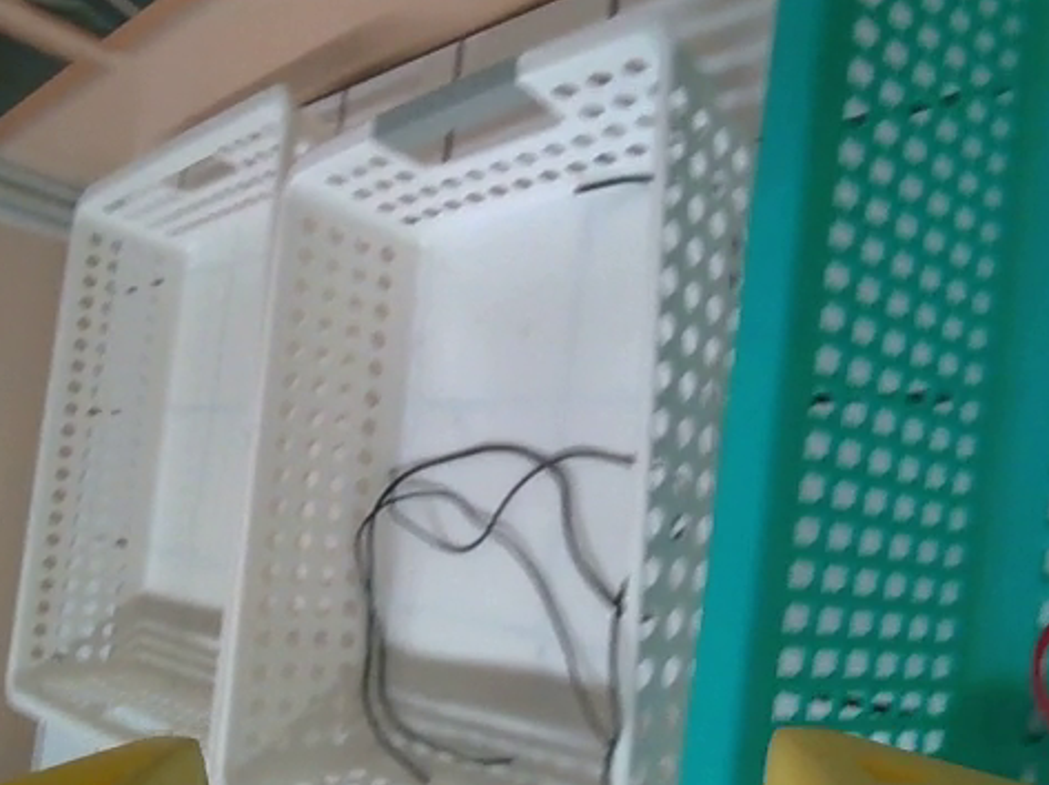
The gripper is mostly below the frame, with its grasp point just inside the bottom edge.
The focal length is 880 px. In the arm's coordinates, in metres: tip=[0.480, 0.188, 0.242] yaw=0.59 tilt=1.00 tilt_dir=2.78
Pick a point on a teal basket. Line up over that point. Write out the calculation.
Teal basket: pixel (950, 435)
Going straight down, the gripper lands at: (1007, 729)
Gap right in the picture ≈ 0.006 m (measured parallel to the ground, though from here the point appears left of the landing spot)
Gap up in the picture ≈ 0.079 m
Picture right, in the arm's axes = (cos(yaw), sin(yaw)) = (cos(0.59), sin(0.59)) = (0.831, 0.556)
Picture up, in the arm's axes = (-sin(yaw), cos(yaw)) = (-0.556, 0.831)
Move = gap right * picture right + gap up * picture up = 0.006 * (0.831, 0.556) + 0.079 * (-0.556, 0.831) = (-0.039, 0.069) m
Target = tip + move = (0.480, 0.188) + (-0.039, 0.069) = (0.441, 0.257) m
Distance to move = sqrt((-0.039)^2 + 0.069^2) = 0.079 m
Lined up already (within 0.02 m)? 0.079 >= 0.02, so no
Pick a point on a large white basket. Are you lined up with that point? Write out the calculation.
Large white basket: pixel (497, 291)
Going straight down, the gripper lands at: (1007, 729)
Gap right in the picture ≈ -0.178 m
Gap up in the picture ≈ 0.198 m
Picture right, in the arm's axes = (cos(yaw), sin(yaw)) = (cos(0.59), sin(0.59)) = (0.831, 0.556)
Picture up, in the arm's axes = (-sin(yaw), cos(yaw)) = (-0.556, 0.831)
Move = gap right * picture right + gap up * picture up = -0.178 * (0.831, 0.556) + 0.198 * (-0.556, 0.831) = (-0.258, 0.066) m
Target = tip + move = (0.480, 0.188) + (-0.258, 0.066) = (0.222, 0.254) m
Distance to move = sqrt((-0.258)^2 + 0.066^2) = 0.266 m
Lined up (within 0.02 m)? 0.266 >= 0.02, so no
